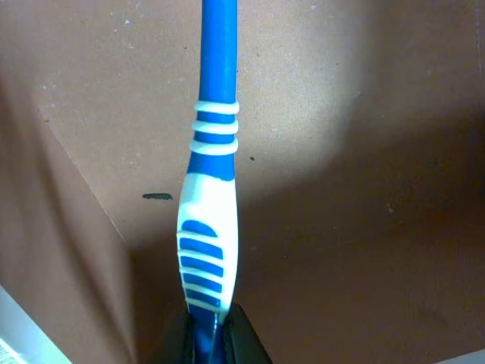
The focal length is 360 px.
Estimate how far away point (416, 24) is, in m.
0.147
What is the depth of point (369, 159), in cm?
17.4
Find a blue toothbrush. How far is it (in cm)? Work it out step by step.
Location: (208, 227)
Opposite edges: (180, 196), (235, 196)
Size in pixels = 235 - 180 = 55 px
True size: about 1.2 cm
Distance from the camera = focal length * true size / size in pixels = 360 * 1.2 / 55 = 7.9 cm
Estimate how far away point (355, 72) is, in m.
0.155
